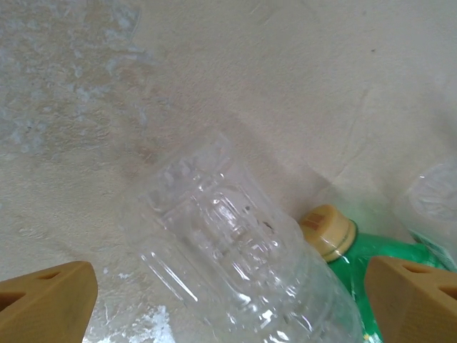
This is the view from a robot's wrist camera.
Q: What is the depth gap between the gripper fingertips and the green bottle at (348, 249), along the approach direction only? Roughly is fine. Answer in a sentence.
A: The fingertips would come level with the green bottle at (348, 249) after a forward move of 0.05 metres.
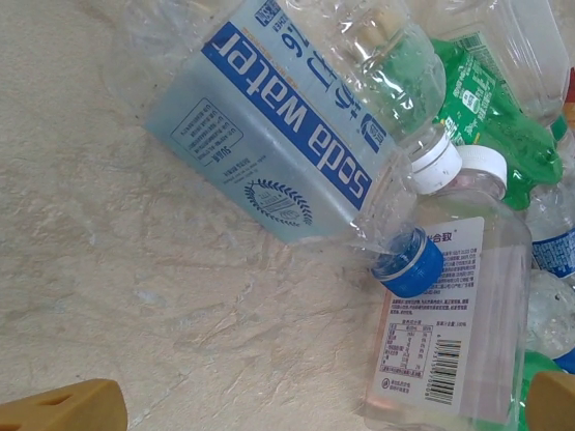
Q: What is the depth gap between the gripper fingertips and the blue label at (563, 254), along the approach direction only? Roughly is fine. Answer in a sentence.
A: The fingertips would come level with the blue label at (563, 254) after a forward move of 0.20 metres.
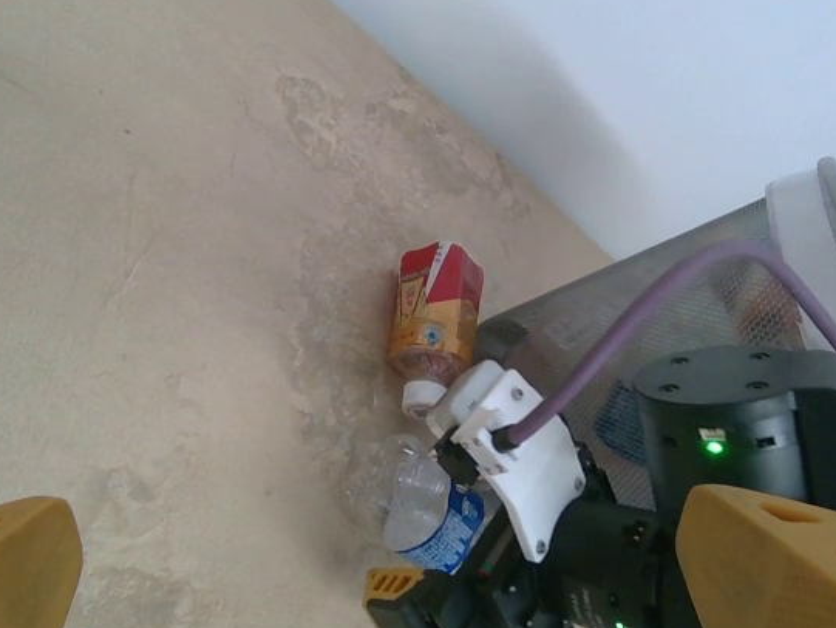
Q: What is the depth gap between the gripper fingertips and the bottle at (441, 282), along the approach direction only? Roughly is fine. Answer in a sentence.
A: The fingertips would come level with the bottle at (441, 282) after a forward move of 0.32 metres.
